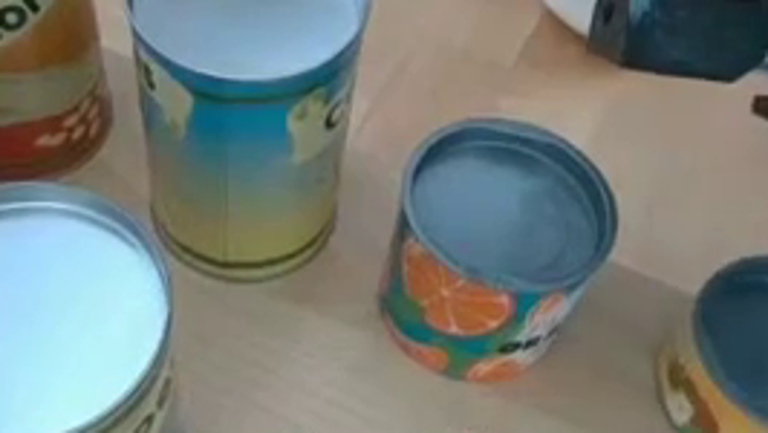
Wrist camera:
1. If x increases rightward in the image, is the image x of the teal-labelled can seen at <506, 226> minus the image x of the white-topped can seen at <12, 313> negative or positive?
positive
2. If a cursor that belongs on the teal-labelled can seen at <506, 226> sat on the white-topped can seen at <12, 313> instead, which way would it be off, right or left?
left
